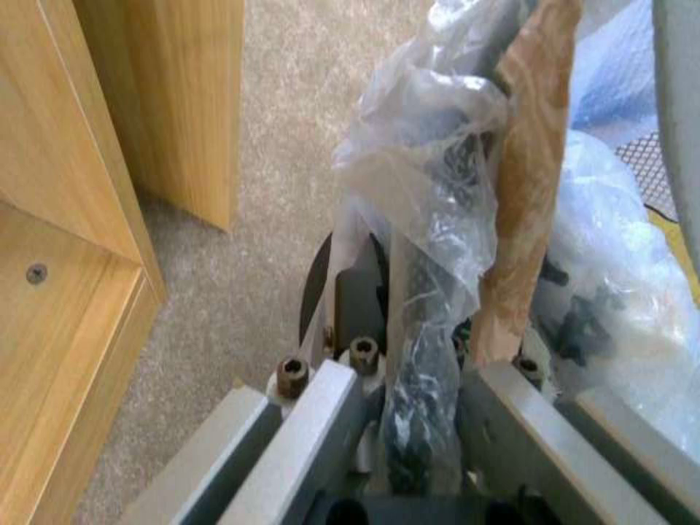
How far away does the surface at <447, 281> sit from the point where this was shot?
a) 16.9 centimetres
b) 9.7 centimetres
b)
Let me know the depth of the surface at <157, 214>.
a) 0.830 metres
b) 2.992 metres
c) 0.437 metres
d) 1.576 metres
c)
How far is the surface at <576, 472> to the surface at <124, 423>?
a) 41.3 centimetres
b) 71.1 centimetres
a)
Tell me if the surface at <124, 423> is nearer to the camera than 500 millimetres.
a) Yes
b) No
a)
